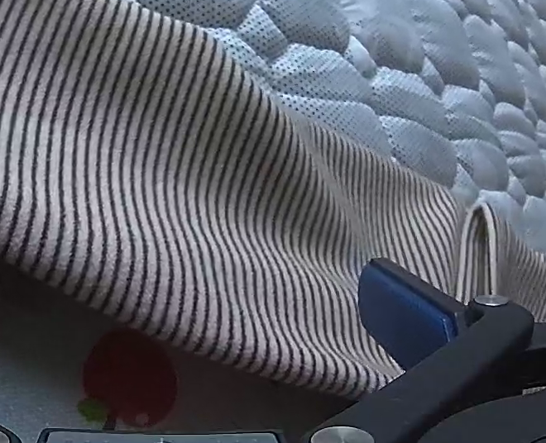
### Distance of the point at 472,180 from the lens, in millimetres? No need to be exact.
About 353 mm.

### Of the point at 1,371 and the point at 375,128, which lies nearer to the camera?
The point at 1,371.

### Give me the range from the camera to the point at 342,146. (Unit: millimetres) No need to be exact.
About 247 mm.

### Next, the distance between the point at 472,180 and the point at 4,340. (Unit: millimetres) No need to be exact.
About 285 mm.

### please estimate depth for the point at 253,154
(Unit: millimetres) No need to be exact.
About 201 mm.

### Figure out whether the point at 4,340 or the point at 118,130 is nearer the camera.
The point at 4,340.

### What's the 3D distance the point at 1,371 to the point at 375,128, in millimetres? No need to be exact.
About 204 mm.

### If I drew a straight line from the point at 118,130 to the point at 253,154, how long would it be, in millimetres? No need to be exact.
About 51 mm.

